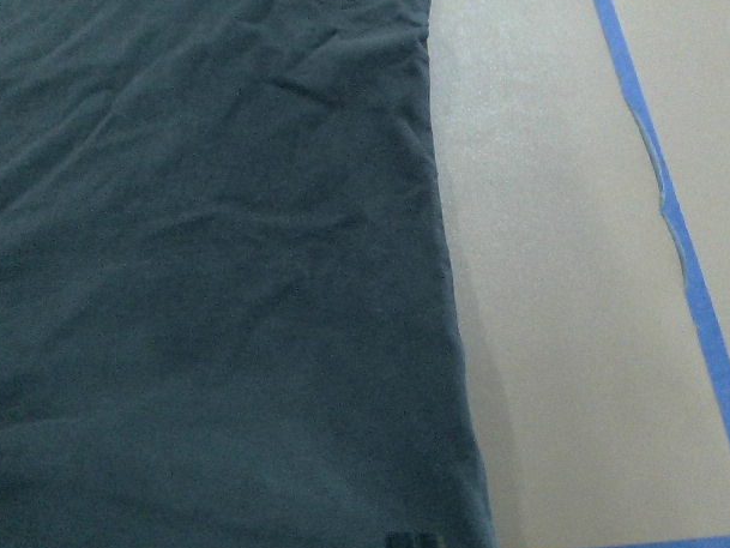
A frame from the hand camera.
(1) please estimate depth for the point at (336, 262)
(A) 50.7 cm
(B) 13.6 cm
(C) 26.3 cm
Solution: C
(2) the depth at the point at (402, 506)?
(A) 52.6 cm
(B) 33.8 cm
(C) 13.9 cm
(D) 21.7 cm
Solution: D
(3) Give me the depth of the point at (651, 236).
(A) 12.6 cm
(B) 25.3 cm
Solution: B
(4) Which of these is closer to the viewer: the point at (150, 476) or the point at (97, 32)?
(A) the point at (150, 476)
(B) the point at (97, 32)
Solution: A
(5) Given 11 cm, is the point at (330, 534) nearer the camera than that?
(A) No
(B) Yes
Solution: A
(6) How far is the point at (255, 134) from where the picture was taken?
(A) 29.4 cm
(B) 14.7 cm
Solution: A
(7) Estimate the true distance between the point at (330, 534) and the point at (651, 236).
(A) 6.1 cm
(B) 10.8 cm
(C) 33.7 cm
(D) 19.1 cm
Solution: D
